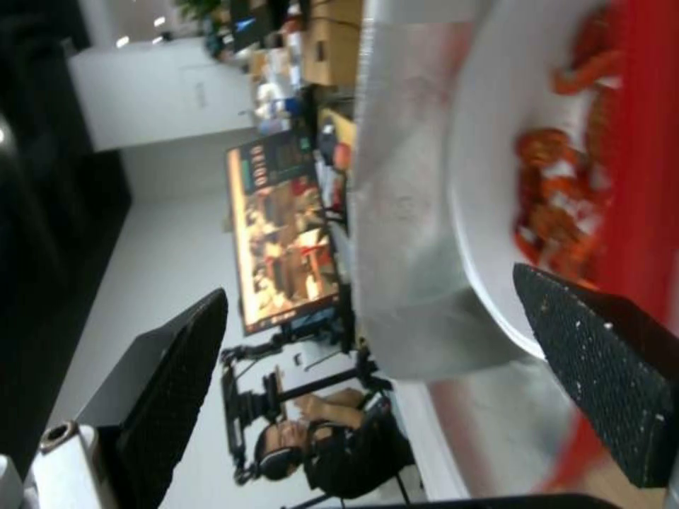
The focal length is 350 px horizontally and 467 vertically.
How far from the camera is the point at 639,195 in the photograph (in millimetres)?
126

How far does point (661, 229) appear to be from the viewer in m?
0.127

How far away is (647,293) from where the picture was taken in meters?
0.134

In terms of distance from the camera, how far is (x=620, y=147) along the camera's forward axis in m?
0.125

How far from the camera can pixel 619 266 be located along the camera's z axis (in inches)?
5.20
